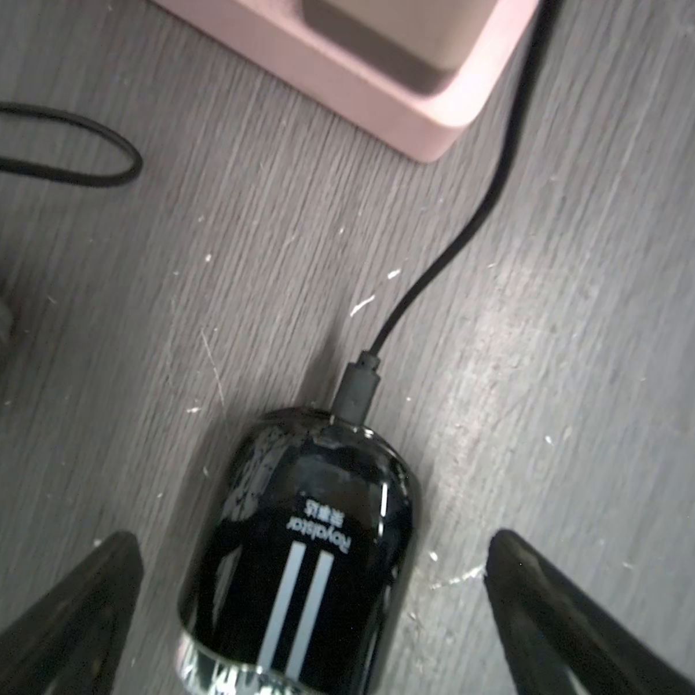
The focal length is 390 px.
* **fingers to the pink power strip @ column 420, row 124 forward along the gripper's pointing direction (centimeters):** 5
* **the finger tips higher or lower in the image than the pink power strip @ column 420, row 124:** lower
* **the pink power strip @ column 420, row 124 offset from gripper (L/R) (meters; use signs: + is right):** 0.03
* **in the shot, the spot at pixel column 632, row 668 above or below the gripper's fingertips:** below
